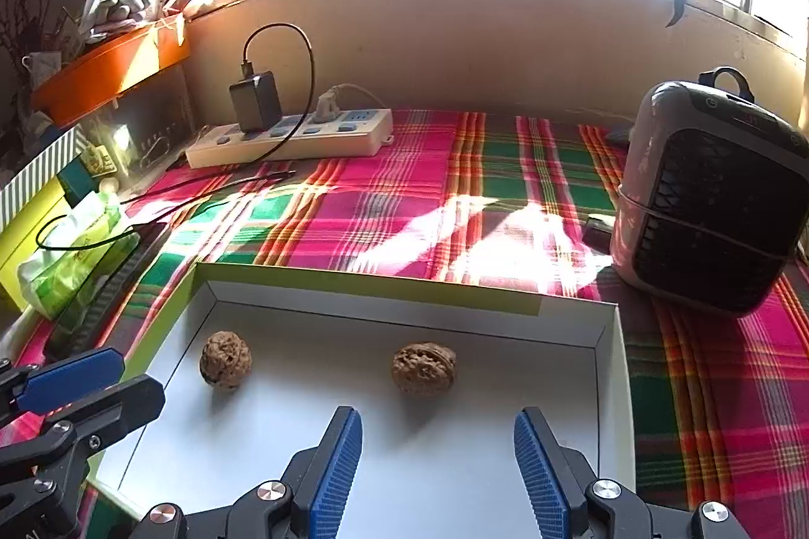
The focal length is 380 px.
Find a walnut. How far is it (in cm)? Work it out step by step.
Position in the image: (421, 367)
Edge pixels: (391, 369), (455, 369)
Apparent size = 455 - 391 = 64 px
Real size ~ 2.8 cm
Depth = focal length * real size / apparent size = 380 * 2.8 / 64 = 16.6 cm
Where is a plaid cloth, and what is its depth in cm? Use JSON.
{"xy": [750, 412], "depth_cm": 16.2}
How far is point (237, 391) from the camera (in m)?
0.184
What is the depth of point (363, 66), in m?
0.422
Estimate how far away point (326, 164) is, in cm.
34.0
